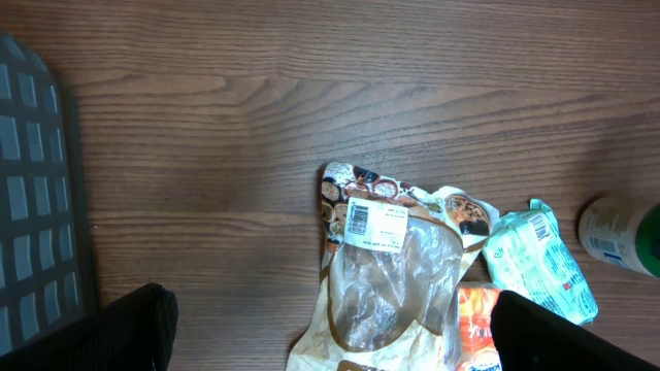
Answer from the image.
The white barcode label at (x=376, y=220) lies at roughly 0.270 m from the camera.
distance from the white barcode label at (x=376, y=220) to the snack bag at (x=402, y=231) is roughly 0.023 m
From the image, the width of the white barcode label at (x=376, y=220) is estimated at 0.048 m.
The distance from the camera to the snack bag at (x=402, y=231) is 0.270 m.
